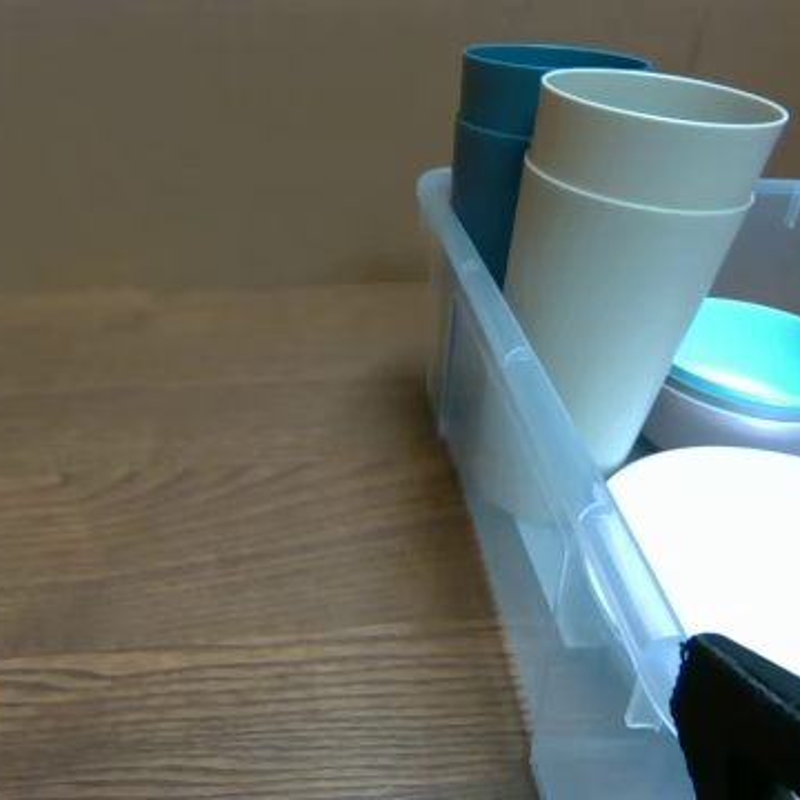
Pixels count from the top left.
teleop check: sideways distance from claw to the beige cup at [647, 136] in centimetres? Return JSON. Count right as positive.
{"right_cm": 11.2}

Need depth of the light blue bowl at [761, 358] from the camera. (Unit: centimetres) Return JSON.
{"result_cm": 42.5}

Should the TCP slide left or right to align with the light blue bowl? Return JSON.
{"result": "right"}

